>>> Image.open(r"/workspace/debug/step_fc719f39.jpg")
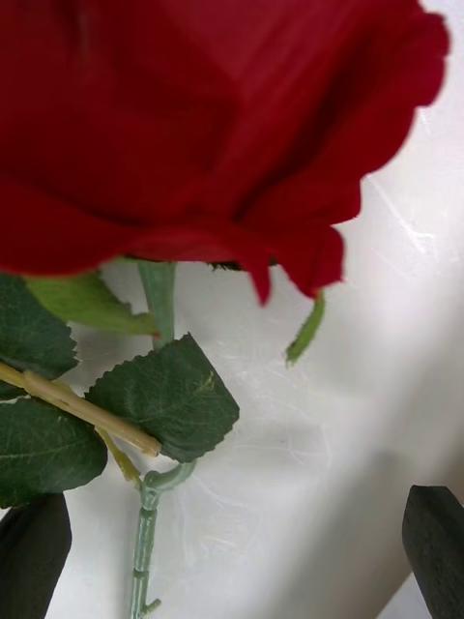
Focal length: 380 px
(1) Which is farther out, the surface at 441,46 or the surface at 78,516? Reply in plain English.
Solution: The surface at 78,516, by depth.
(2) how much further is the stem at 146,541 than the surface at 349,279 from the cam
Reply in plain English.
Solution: Looks like 28 mm.
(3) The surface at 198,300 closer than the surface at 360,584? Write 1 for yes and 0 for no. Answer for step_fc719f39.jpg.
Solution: 1
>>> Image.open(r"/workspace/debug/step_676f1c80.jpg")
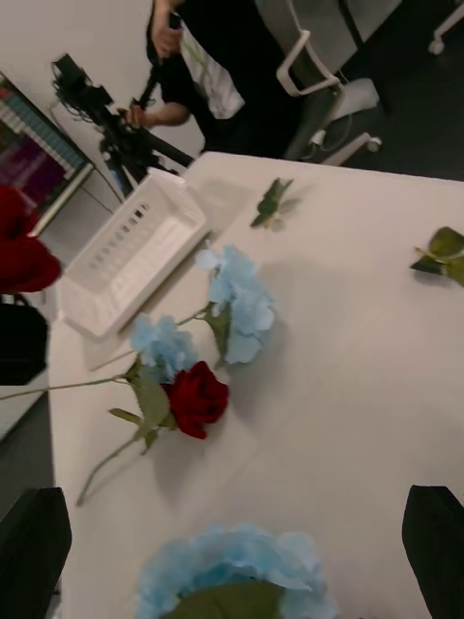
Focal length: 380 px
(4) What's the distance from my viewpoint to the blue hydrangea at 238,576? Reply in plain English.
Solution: 285 mm.
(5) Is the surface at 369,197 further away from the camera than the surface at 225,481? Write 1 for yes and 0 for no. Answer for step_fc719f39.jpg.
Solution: 0
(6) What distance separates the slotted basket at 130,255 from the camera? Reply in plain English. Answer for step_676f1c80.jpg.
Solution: Looks like 976 mm.
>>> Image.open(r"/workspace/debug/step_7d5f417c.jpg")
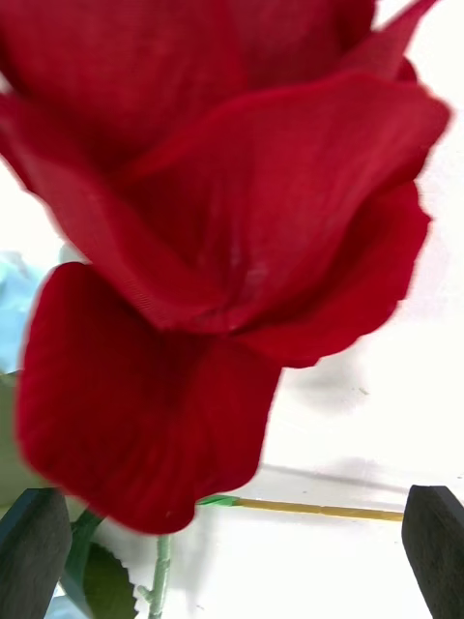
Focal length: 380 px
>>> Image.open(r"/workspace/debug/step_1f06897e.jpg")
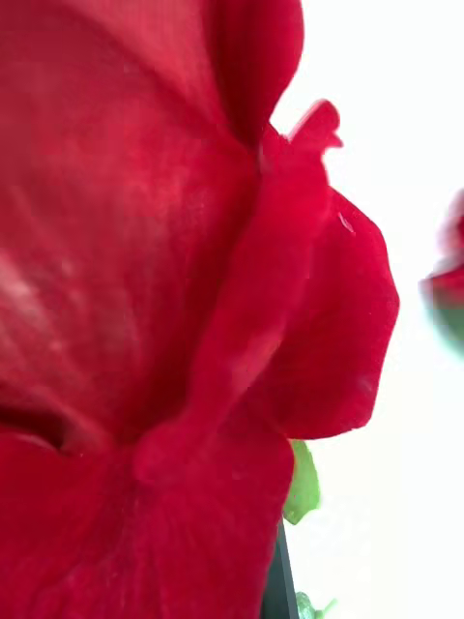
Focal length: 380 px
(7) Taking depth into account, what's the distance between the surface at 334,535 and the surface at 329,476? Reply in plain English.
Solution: They're about 57 mm apart.
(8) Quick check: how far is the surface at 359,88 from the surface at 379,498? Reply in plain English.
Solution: It's about 283 mm.
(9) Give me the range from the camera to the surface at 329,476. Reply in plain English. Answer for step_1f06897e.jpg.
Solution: Depth: 285 mm.
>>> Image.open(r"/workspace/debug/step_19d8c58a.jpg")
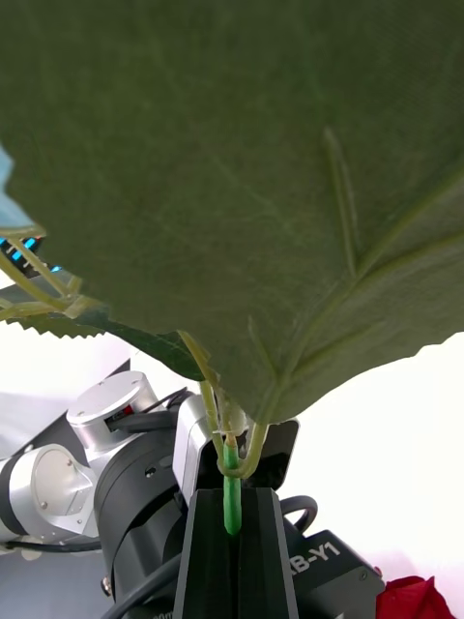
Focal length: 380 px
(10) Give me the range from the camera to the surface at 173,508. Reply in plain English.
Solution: Roughly 175 mm from the viewpoint.
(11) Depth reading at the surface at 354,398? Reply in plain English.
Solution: The surface at 354,398 sits about 447 mm away.
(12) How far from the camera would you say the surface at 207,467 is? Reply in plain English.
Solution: It's 139 mm away.
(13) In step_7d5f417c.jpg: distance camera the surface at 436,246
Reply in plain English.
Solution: Its depth is about 95 mm.
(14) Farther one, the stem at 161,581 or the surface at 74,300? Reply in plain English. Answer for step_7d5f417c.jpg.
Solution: Looks like the stem at 161,581.
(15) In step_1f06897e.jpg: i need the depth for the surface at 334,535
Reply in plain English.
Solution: Estimated at 300 mm.
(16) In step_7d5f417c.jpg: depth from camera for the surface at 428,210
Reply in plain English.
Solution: Approximately 92 mm.
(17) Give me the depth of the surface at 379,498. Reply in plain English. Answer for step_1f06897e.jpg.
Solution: Estimated at 288 mm.
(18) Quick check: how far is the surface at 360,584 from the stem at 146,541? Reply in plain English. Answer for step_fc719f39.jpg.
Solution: Looks like 89 mm.
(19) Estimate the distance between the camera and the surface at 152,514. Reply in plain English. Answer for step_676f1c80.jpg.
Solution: Roughly 464 mm from the viewpoint.
